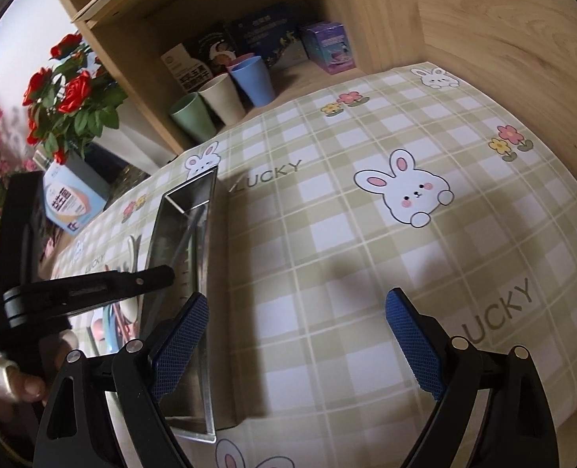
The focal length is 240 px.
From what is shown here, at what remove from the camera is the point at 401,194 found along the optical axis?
21.3 cm

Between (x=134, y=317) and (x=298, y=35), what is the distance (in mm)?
723

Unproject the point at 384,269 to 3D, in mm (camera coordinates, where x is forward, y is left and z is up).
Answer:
(183, -77, -29)

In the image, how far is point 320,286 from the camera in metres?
0.197

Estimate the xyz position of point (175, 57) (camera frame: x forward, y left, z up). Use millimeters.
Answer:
(429, 279, 426)

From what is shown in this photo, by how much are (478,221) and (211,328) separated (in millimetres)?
242

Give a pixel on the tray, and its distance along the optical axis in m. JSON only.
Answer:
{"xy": [204, 269], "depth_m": 0.200}

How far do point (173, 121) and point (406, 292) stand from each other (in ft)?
1.613

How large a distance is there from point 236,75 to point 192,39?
0.622ft

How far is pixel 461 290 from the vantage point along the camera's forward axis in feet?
0.486

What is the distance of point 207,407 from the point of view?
13.3 centimetres

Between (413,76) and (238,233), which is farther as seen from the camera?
(413,76)

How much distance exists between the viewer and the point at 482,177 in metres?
0.184

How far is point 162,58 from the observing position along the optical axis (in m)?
0.422

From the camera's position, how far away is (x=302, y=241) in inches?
8.95

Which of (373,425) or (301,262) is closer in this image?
(373,425)

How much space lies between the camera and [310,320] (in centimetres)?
18.4
